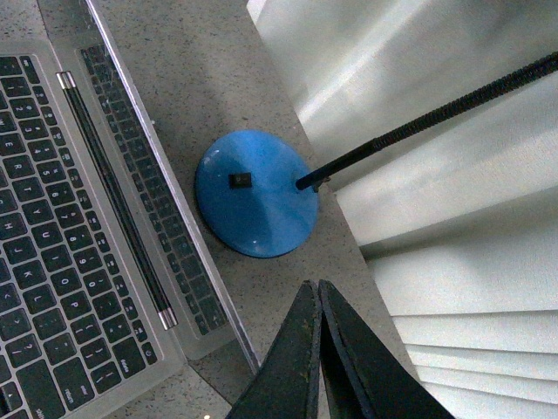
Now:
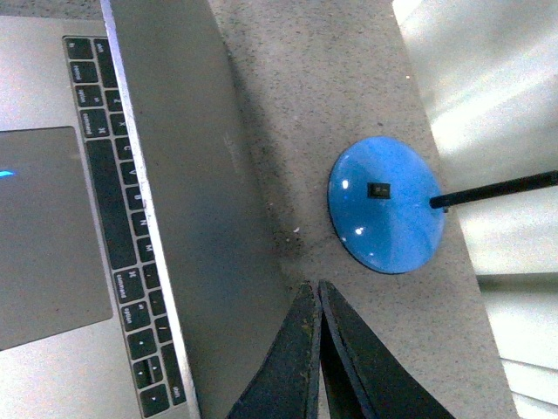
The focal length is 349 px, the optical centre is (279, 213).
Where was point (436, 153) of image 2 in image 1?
[305, 139]
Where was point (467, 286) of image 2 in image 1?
[351, 257]
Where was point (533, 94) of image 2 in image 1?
[363, 75]
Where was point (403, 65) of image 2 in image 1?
[263, 61]
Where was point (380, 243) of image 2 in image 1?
[256, 230]
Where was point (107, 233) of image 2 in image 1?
out of view
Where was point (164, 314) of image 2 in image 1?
[16, 338]
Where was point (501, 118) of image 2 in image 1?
[347, 99]
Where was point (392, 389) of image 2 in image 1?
on the gripper
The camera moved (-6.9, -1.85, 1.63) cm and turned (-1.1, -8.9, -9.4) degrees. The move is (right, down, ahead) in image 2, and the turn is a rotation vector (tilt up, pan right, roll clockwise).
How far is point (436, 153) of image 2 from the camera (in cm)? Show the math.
Same point in image 1: (305, 139)
Lens distortion: small
With the camera's turn undone = (305, 139) rotated by (1.1, 8.9, 9.4) degrees = (373, 140)
Parallax in x = 373 − 436 = -63 px
Pixels from centre = 373 − 279 = 94 px
Depth = (focal length × move right − pixels from centre × move ahead) / parallax = (349 × (-6.9) − 94 × 1.63) / (-63) = (-2408.1 − 153.22) / (-63) = -2561.32 / (-63) = 40.7 cm
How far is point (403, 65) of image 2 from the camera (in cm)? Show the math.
Same point in image 1: (263, 61)
Lens distortion: small
With the camera's turn undone = (263, 61) rotated by (1.1, 8.9, 9.4) degrees = (343, 55)
Parallax in x = 343 − 403 = -60 px
Pixels from centre = 343 − 279 = 64 px
Depth = (focal length × move right − pixels from centre × move ahead) / parallax = (349 × (-6.9) − 64 × 1.63) / (-60) = (-2408.1 − 104.32) / (-60) = -2512.42 / (-60) = 41.9 cm
